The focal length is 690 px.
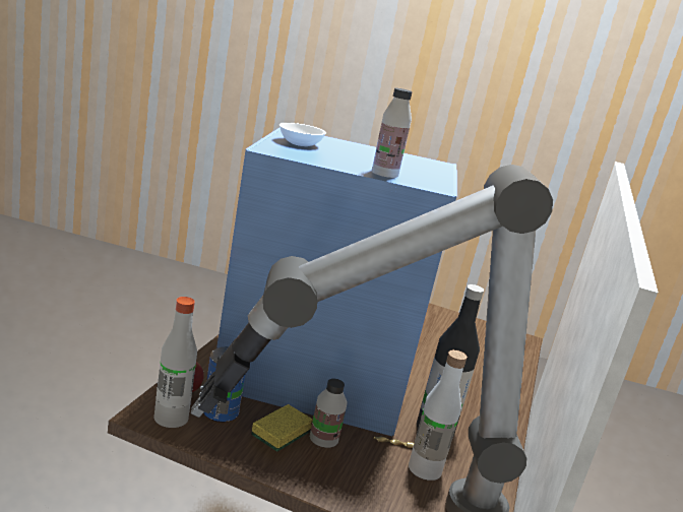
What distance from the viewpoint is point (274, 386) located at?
51.24 inches

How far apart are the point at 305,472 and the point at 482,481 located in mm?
286

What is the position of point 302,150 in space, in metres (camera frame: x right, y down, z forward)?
(-0.070, -0.188, 1.237)

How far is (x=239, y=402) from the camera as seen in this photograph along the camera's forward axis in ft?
4.057

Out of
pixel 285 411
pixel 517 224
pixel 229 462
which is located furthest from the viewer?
pixel 285 411

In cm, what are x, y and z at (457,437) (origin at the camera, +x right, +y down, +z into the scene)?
(22.3, 34.8, 133.7)

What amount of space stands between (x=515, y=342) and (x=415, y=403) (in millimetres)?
468

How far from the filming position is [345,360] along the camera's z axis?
4.135 ft

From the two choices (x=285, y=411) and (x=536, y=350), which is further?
(x=536, y=350)

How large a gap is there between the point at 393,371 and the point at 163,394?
0.408m

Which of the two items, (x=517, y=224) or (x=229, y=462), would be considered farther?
(x=229, y=462)

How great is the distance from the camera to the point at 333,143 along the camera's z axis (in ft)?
4.421

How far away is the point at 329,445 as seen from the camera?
1.225 m

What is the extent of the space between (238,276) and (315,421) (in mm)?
290

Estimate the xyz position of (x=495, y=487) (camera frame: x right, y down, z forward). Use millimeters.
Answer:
(239, 360, 1087)

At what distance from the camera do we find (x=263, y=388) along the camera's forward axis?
4.287 feet

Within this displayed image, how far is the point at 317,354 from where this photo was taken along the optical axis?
4.150ft

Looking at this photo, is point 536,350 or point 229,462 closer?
point 229,462

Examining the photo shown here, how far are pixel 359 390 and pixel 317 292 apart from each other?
0.392m

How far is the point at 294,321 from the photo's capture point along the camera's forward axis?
3.094 feet

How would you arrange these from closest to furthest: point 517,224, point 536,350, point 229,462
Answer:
1. point 517,224
2. point 229,462
3. point 536,350

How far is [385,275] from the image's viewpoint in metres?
1.196

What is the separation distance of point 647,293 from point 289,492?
2.023ft
